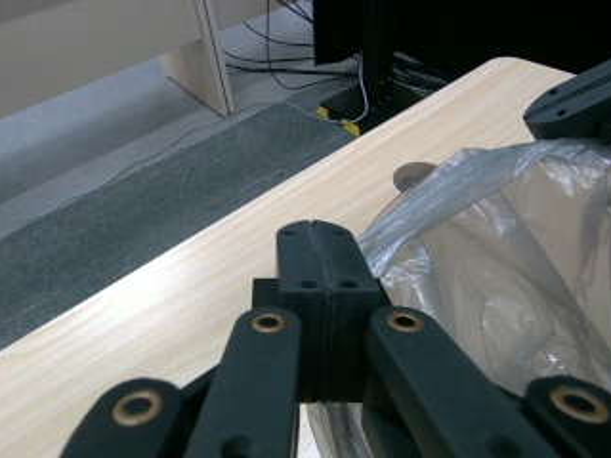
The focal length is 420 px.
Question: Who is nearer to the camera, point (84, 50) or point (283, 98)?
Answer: point (84, 50)

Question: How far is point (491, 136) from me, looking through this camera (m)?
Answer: 0.42 metres

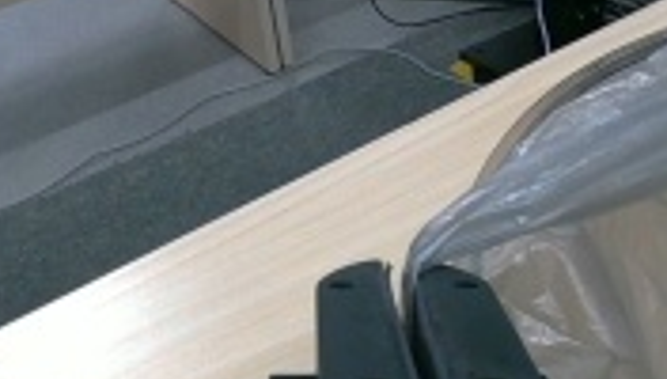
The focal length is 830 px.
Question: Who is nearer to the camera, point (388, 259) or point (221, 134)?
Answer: point (388, 259)

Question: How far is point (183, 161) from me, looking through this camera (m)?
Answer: 1.60 metres

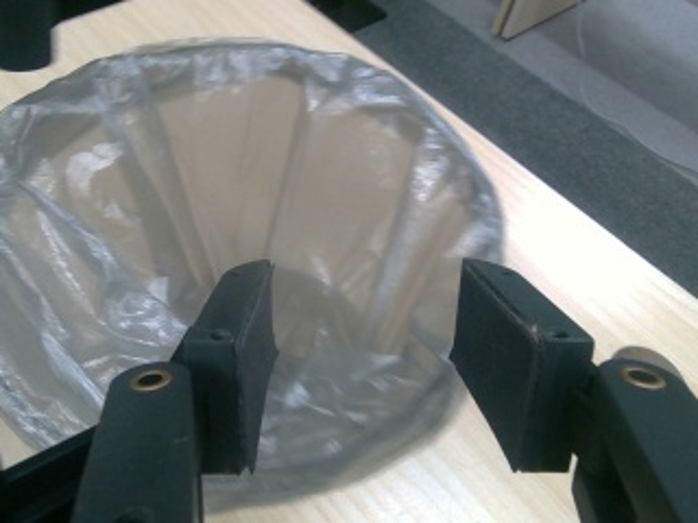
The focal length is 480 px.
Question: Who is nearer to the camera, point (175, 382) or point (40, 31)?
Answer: point (175, 382)

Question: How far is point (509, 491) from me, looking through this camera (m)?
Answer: 0.26 metres

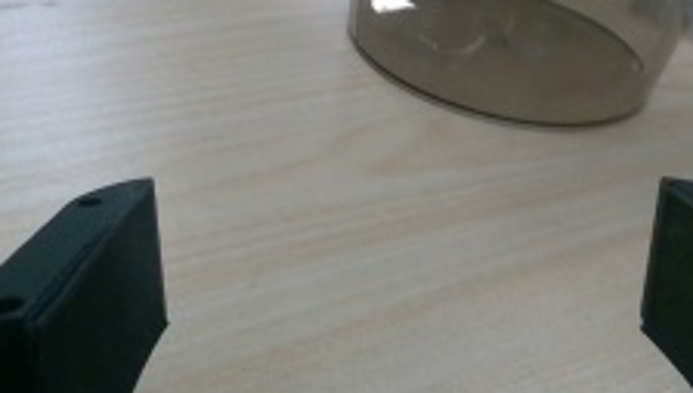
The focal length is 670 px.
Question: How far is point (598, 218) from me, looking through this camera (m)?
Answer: 0.23 metres

